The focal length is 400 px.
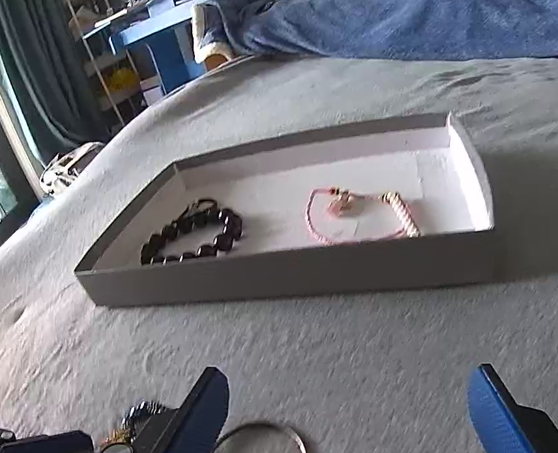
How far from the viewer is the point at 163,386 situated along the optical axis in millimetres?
210

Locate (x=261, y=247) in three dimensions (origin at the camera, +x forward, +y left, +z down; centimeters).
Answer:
(29.8, 1.3, 1.5)

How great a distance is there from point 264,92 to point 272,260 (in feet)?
2.013

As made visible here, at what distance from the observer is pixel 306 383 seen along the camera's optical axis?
185mm

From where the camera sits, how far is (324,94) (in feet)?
2.057

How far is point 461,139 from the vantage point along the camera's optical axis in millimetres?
288

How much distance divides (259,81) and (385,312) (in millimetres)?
777

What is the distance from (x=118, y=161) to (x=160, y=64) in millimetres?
1464

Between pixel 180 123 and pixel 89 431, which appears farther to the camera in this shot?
pixel 180 123

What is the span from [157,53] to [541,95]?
1.844 metres

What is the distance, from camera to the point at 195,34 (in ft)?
3.397

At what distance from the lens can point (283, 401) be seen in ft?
0.591

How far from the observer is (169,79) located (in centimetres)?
192.1

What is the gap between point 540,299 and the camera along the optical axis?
0.585 ft

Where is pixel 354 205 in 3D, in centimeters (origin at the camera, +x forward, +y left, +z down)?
(30.6, -5.7, -1.7)

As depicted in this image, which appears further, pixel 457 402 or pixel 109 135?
pixel 109 135

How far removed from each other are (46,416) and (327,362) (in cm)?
19.4

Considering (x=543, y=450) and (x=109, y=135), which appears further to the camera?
(x=109, y=135)

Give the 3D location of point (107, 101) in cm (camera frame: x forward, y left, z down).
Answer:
(209.6, 99.9, -73.2)

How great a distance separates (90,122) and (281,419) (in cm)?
224.1

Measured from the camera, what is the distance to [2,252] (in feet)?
1.557

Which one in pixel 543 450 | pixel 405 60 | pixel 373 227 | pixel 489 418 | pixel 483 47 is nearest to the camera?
pixel 543 450

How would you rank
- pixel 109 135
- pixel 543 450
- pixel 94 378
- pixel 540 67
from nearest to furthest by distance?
pixel 543 450
pixel 94 378
pixel 540 67
pixel 109 135
